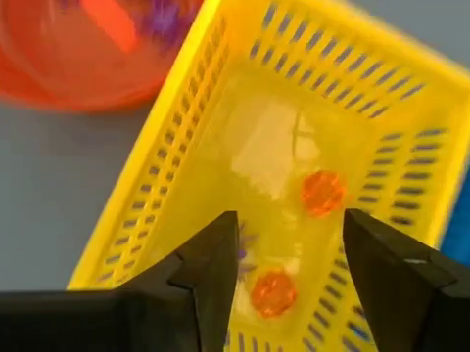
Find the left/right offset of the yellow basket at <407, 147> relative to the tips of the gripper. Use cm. right 5.9 centimetres
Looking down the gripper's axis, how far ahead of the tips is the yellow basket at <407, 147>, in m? 0.047 metres
